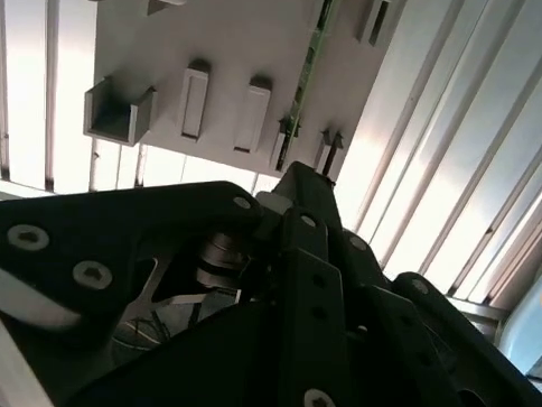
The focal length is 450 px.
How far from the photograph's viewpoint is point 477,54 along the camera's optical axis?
1.064ft

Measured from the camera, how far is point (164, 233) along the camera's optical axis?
96mm

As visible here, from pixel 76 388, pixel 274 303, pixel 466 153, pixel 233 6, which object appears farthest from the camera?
pixel 466 153

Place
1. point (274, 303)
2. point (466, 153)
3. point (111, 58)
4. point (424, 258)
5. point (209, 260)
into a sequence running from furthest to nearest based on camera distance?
point (424, 258) > point (466, 153) > point (111, 58) > point (209, 260) > point (274, 303)

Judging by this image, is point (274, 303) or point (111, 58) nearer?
point (274, 303)

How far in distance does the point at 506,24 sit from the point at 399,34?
0.07 metres

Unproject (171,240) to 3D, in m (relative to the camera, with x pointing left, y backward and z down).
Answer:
(0.022, -0.099, 0.008)

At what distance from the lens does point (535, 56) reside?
0.32 m

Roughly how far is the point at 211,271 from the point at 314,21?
231 mm

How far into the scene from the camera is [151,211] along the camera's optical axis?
0.10m

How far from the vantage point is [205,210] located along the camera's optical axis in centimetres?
10.7

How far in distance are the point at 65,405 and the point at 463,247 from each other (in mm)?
410

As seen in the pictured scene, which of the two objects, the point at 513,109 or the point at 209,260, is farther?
the point at 513,109

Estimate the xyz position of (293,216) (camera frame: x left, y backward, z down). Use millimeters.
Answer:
(-6, -124, 4)

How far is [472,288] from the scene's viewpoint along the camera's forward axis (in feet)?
1.43

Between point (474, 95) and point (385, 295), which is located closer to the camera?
point (385, 295)

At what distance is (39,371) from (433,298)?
96 mm

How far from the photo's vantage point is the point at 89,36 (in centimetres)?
33.5

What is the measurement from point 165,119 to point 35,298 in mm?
303

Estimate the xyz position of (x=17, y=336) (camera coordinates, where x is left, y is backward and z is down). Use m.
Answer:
(0.041, -0.070, 0.021)

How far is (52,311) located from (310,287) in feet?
0.16

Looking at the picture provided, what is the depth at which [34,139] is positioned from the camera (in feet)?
1.25

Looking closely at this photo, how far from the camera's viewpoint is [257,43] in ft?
1.06
